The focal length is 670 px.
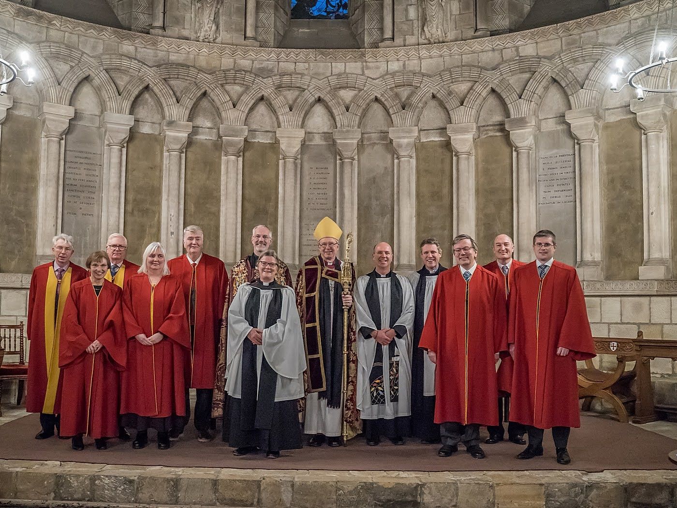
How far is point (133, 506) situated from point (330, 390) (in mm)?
1819

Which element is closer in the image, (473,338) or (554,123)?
(473,338)

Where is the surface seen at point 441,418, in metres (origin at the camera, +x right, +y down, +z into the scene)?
(0.76, 1.21, 4.95)

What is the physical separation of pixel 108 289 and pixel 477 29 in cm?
641

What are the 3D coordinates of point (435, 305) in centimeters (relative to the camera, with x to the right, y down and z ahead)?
(75, 39, 520)

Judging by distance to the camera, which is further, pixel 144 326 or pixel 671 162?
pixel 671 162

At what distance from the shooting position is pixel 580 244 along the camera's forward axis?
8.41 meters

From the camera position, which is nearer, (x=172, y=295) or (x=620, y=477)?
(x=620, y=477)

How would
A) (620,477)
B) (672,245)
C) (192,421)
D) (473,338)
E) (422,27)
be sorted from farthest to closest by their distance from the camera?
(422,27)
(672,245)
(192,421)
(473,338)
(620,477)

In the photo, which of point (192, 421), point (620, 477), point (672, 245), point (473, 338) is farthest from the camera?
point (672, 245)

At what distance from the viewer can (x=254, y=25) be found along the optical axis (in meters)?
9.50

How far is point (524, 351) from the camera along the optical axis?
4876 millimetres

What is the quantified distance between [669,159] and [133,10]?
718 cm

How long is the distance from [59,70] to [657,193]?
7566 mm

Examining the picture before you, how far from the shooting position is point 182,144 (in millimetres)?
9076

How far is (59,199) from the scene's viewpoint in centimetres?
841

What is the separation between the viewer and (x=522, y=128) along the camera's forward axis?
8777 mm

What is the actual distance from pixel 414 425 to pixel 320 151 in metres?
4.96

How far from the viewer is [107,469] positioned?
423 cm

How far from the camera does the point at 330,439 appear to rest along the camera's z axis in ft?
17.3

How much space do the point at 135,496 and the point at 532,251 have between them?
6127 millimetres

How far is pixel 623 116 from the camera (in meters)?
8.36

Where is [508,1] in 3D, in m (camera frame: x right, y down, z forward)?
(2.32, -3.45, 9.22)
